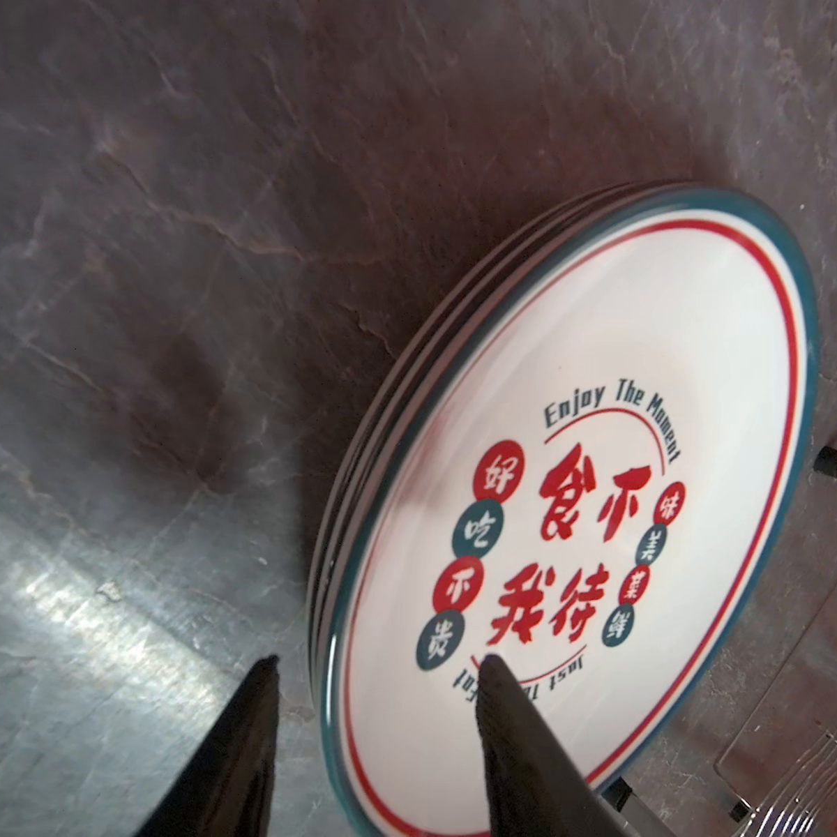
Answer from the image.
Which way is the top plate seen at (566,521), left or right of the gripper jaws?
right
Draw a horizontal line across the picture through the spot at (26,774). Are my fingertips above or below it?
above
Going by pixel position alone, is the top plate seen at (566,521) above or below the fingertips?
above
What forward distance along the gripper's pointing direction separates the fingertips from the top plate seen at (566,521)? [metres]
0.059m
